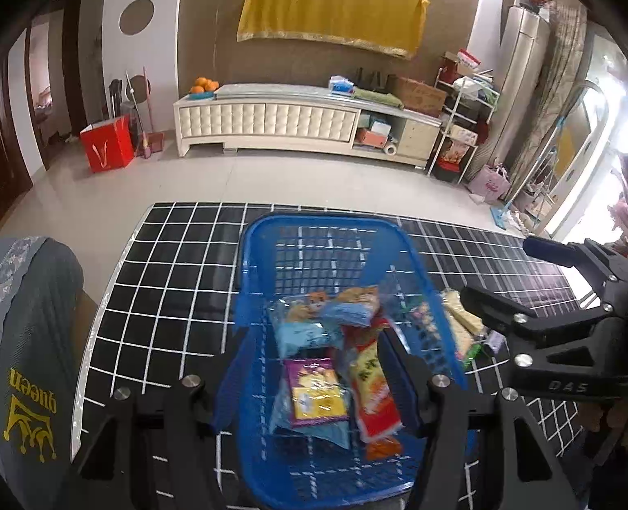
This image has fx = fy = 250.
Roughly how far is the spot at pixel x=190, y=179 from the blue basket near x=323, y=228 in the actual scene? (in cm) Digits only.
125
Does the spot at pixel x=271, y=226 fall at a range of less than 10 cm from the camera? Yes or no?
No
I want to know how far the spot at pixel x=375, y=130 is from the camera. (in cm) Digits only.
143
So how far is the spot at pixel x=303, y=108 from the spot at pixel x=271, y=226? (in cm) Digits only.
133
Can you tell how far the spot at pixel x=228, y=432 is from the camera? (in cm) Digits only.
21
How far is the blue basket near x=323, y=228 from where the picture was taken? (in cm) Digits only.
27
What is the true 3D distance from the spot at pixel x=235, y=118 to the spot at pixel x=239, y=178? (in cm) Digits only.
40
